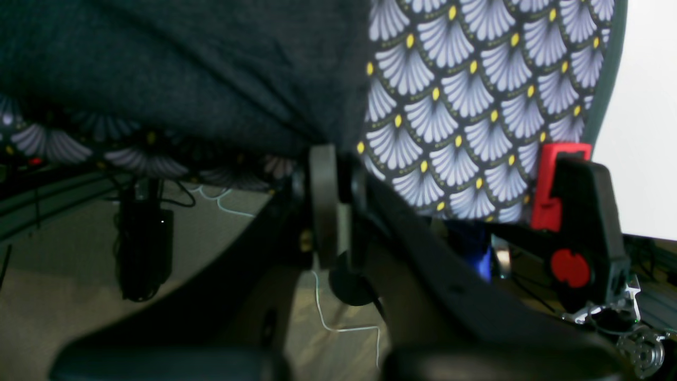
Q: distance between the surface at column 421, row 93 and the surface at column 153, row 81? 12 centimeters
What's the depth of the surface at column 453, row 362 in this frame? 4 centimeters
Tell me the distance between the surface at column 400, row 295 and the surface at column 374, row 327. 110 centimeters
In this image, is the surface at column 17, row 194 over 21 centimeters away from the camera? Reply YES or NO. YES
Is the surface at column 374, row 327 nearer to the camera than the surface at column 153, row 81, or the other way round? the surface at column 153, row 81
